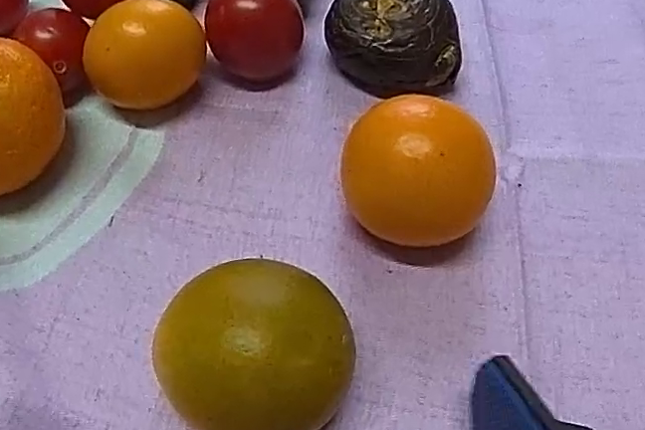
The small orange fruit at (415, 159): how wide? Round it. Reply in plain English.
Approximately 4 cm.

Find the distance between the small orange fruit at (415, 159) and the camera. Round it. Reply in plain English.
I'd say 13 cm.

